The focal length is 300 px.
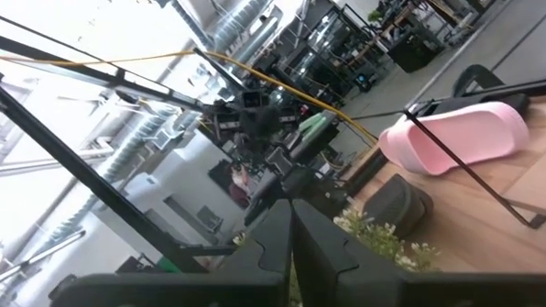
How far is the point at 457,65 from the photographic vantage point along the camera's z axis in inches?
138.77

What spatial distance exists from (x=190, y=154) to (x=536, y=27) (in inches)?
194.59

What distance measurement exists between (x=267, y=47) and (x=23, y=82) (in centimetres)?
373.6

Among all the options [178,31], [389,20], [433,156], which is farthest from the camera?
[389,20]

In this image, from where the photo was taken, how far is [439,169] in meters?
0.497

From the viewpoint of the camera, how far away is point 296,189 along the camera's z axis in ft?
2.474

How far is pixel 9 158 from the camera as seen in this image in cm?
333.6

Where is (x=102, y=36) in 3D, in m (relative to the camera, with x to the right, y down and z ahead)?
(-1.862, -1.278, 3.198)

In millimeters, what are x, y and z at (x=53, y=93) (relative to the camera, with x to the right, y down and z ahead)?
(-2451, -676, 3253)

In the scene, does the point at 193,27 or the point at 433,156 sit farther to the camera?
the point at 193,27

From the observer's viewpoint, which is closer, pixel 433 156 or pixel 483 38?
pixel 433 156

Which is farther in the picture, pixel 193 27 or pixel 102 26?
pixel 193 27

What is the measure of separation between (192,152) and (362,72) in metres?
3.464

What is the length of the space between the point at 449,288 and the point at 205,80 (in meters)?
5.037

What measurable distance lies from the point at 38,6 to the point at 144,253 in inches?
174.07

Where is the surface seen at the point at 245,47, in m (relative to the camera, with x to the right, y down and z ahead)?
(-0.488, -1.902, 5.351)

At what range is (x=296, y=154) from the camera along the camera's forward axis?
108.1cm

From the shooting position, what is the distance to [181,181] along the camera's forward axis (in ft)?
17.947

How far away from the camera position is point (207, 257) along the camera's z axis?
77.4 centimetres

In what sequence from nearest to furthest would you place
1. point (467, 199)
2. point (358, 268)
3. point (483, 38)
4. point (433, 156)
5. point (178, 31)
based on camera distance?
point (358, 268), point (467, 199), point (433, 156), point (483, 38), point (178, 31)

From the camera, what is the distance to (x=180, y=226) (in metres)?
5.520

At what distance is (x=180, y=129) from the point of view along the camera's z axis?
512.3 cm

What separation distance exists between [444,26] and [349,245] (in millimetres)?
5221
